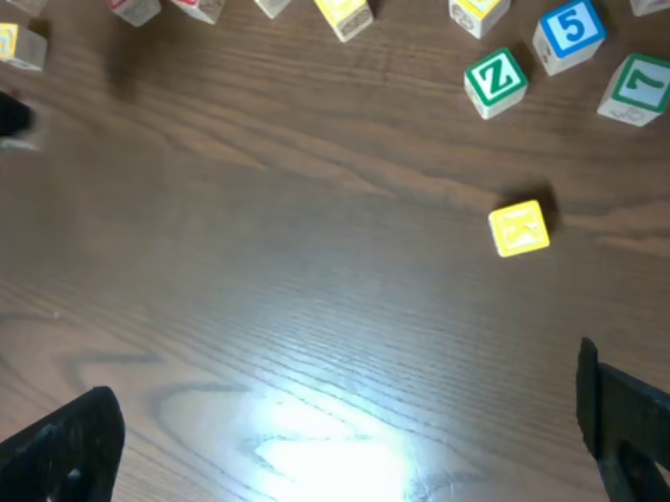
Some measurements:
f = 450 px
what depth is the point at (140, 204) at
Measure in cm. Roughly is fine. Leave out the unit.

40

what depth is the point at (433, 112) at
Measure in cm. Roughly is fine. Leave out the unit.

33

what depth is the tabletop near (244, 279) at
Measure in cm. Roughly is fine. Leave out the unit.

37

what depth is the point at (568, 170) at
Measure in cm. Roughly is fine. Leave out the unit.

30

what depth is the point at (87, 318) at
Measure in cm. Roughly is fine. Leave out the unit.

42

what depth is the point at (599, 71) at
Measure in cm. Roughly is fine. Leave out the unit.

30

